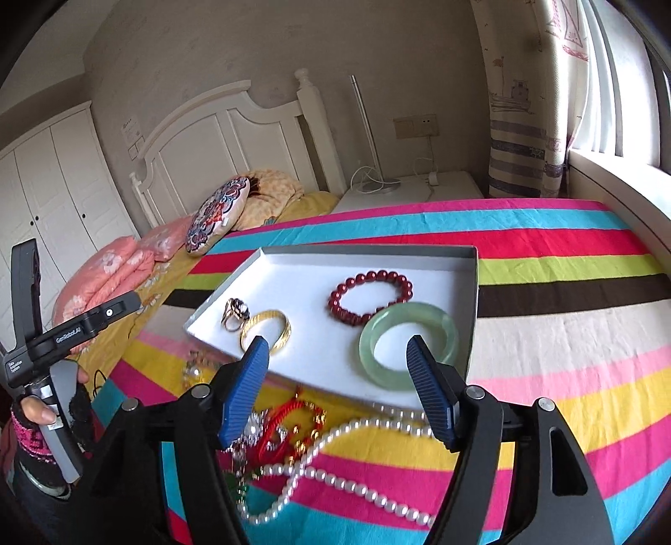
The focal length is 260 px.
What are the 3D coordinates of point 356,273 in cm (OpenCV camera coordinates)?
(2.2, -0.5, 30.0)

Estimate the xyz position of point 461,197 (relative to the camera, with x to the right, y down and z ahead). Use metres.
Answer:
(0.382, -0.247, 0.708)

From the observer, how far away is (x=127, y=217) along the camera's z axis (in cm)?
170.2

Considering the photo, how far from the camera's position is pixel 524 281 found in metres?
0.216

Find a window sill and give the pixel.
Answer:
(621, 185)

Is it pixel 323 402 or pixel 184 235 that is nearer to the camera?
pixel 323 402

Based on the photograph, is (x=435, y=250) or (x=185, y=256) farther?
(x=185, y=256)

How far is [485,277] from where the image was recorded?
0.238 m

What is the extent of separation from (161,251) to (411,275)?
1.313 m

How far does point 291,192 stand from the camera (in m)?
1.058

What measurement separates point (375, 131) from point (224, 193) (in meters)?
0.646

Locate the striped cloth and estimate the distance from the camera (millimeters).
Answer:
[545,268], 216 millimeters

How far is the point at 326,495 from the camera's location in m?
0.124

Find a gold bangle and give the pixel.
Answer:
(266,331)

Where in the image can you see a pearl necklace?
(336, 478)

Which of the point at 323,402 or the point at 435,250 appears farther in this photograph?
the point at 435,250

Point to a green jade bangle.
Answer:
(373,338)

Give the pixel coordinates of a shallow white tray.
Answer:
[336,260]

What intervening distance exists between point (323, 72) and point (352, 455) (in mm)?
1155

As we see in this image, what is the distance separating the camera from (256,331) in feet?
0.881

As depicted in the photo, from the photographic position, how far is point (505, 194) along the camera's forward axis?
612mm

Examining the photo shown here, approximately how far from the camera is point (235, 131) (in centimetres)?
102.0

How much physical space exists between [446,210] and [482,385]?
0.958 ft
